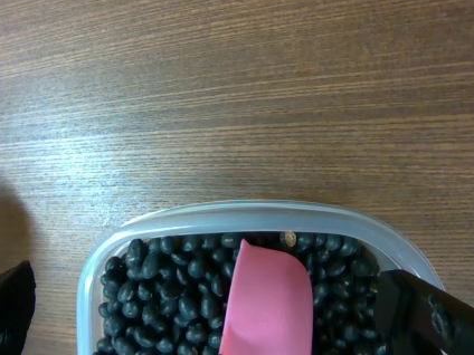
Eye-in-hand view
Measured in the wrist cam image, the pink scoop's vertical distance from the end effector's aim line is 1.7 inches down.
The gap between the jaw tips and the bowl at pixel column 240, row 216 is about 2.5 inches.
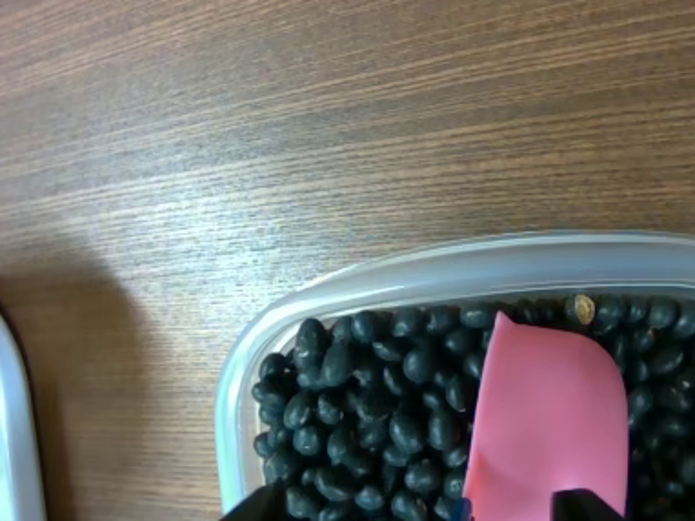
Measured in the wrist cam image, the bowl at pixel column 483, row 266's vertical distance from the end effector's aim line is 0.8 inches up.
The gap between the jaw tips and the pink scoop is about 1.8 inches.
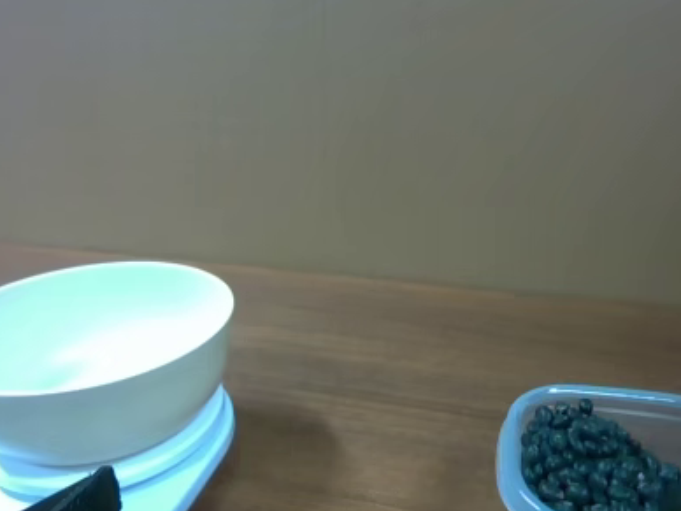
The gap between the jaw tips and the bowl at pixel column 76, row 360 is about 14.6 inches.
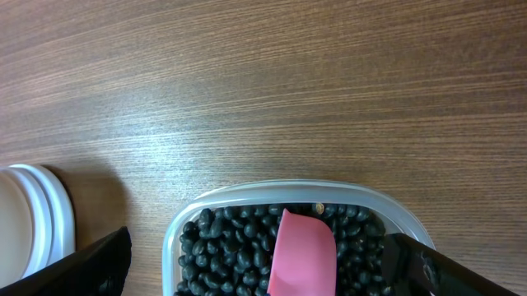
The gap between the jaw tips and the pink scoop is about 2.3 inches.
